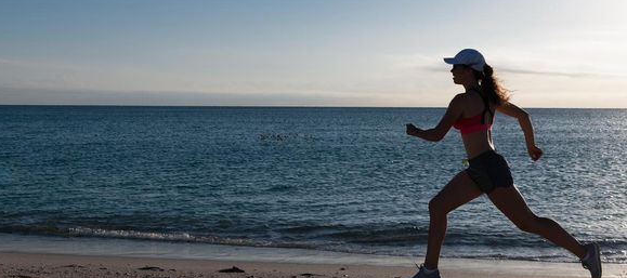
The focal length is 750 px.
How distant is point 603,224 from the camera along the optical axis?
50.7ft

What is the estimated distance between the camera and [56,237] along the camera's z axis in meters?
13.5

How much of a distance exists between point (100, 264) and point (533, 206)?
1242 centimetres

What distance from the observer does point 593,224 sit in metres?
15.5

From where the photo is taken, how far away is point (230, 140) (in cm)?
5888

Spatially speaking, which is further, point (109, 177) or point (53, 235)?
point (109, 177)

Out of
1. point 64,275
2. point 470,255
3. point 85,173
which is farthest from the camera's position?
point 85,173

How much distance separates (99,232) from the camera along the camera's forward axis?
13944mm

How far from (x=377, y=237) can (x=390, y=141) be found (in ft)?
151

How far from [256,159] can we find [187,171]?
317 inches

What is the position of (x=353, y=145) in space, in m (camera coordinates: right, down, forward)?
(2.79, 0.45, 51.90)

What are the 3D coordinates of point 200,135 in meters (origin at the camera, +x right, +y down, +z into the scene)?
(-9.77, -0.28, 64.80)

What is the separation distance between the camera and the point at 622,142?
6159 centimetres

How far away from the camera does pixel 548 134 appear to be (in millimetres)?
77002

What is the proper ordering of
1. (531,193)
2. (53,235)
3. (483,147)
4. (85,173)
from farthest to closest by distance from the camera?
(85,173) → (531,193) → (53,235) → (483,147)

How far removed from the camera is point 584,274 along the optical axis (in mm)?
9749

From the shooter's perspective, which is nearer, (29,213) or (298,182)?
(29,213)

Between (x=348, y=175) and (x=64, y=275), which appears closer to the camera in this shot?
(x=64, y=275)

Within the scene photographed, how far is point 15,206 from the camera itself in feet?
58.7

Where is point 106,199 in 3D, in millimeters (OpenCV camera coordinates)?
(-5351, 1569, 19356)

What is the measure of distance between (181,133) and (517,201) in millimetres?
64652

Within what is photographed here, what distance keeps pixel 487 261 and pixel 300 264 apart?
287 centimetres

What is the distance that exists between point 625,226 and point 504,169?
10627 mm
